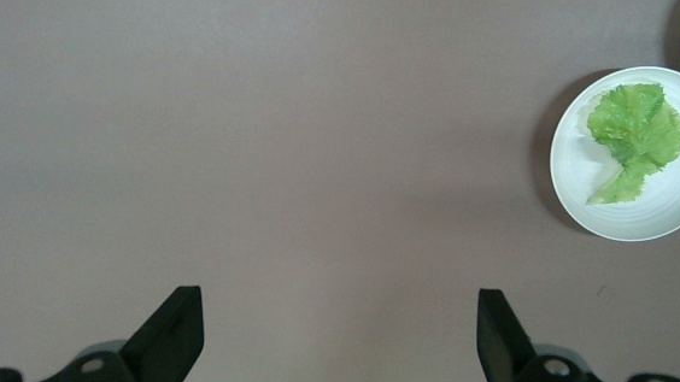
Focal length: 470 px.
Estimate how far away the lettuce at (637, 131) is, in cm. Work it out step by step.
Physical size ≈ 14.4 cm
Endpoints: (636, 85), (639, 195)
Size in pixels = √((639 − 636)² + (195 − 85)²) = 110 px
Distance = focal length × physical size / size in pixels = 470 × 14.4 / 110 = 61.5 cm
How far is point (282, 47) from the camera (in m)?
0.598
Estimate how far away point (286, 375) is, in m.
0.668
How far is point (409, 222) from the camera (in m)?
0.632
